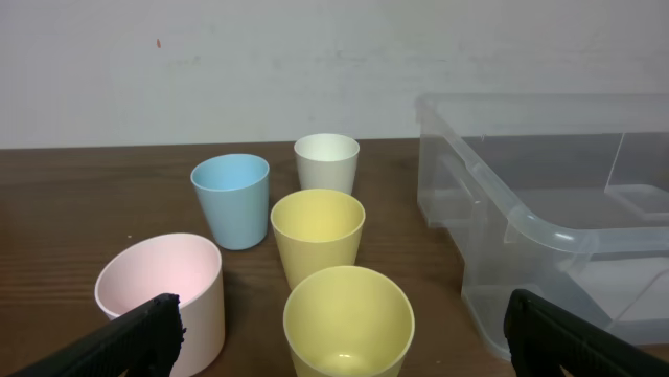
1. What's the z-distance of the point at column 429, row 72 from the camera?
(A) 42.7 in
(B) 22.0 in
(B)
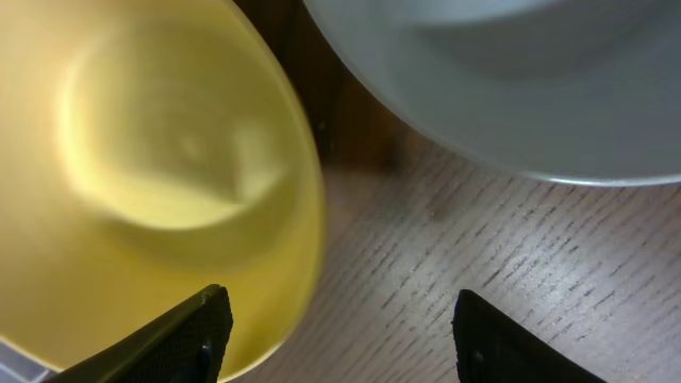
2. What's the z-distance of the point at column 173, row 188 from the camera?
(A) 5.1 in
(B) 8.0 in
(A)
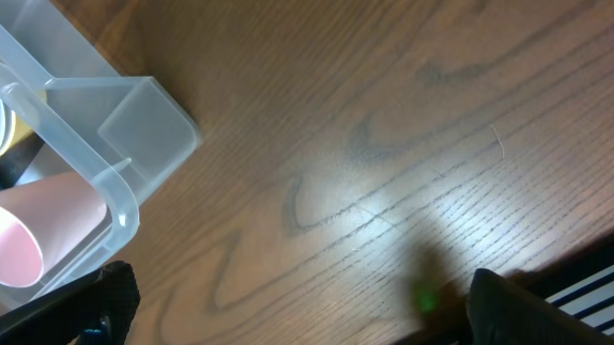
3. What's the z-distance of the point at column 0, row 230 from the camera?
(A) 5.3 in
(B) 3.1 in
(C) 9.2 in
(C)
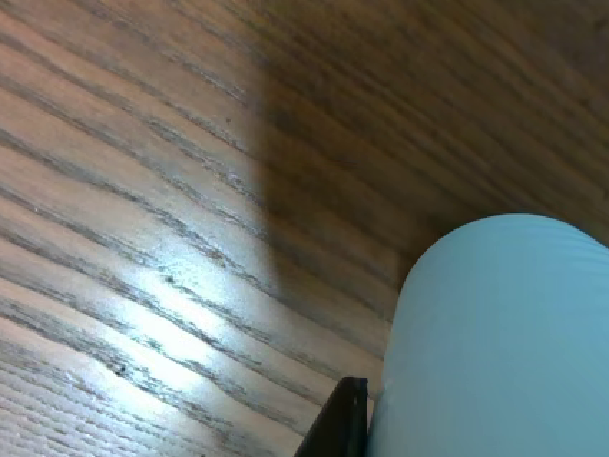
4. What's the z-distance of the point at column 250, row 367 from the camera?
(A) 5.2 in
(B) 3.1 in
(A)
